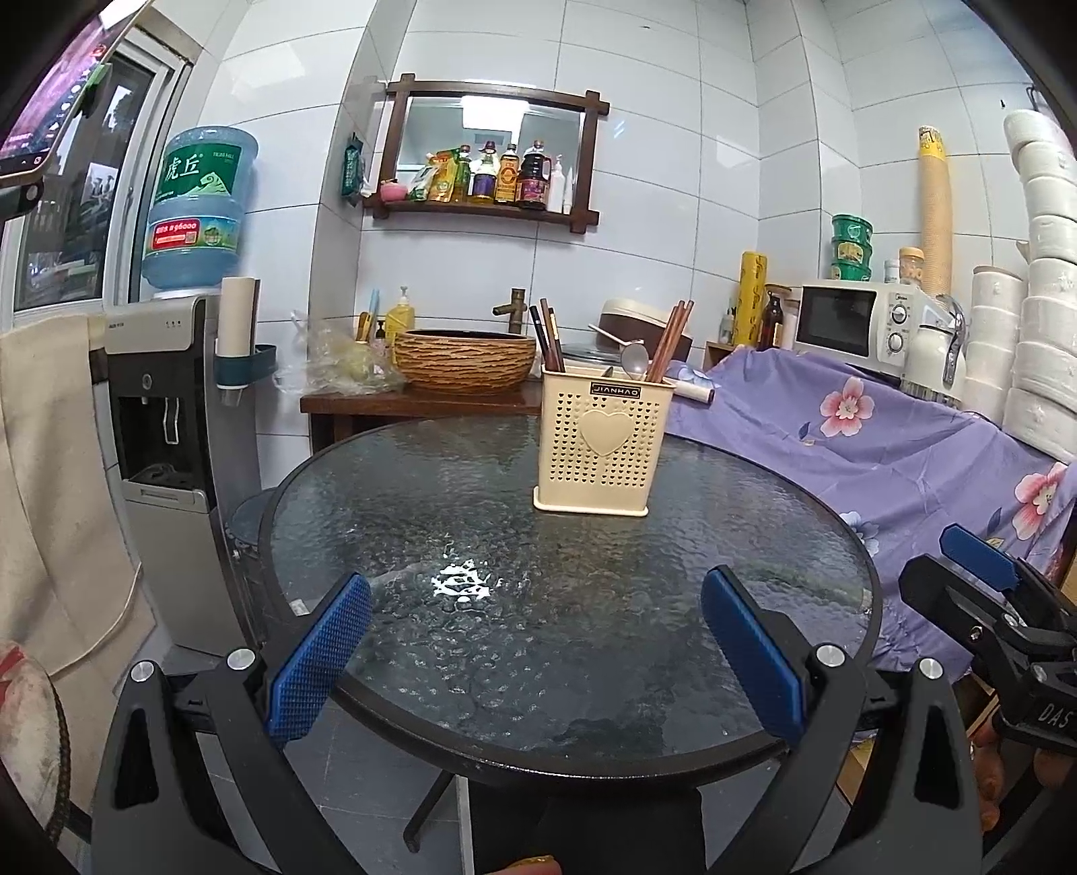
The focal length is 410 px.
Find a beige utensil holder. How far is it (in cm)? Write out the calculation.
Position in the image: (604, 427)
Endpoints: (540, 437), (660, 447)
Size in the image = √((660 - 540)² + (447 - 437)²) = 120 px
Real size ≈ 13.3 cm
Distance from the camera = focal length · real size / size in the image = 410 · 13.3 / 120 = 45.4 cm
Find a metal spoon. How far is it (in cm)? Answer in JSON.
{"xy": [633, 357], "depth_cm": 47.0}
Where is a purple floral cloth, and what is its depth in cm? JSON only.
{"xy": [854, 460], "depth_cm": 71.5}
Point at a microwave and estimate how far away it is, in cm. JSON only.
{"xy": [865, 326], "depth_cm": 80.2}
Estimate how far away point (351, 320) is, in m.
1.23
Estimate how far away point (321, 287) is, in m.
0.92
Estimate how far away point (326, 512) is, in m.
0.40
